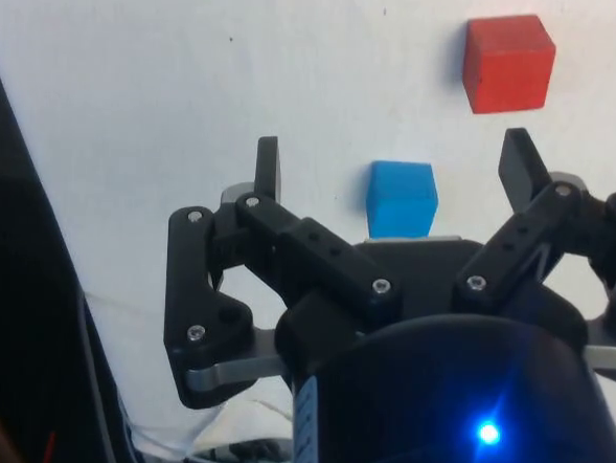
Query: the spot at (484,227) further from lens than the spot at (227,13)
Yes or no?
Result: Yes.
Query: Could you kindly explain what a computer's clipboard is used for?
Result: It temporarily holds copied or cut data so that it can be pasted elsewhere.
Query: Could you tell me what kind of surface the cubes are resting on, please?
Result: A flat white surface
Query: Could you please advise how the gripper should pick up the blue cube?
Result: Close the fingers gently on two opposite sides of the cube, then lift it straight up.
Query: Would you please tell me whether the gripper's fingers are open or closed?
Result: Open
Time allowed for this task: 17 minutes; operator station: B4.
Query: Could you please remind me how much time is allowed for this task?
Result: The time allowed for this task is 17 minutes.
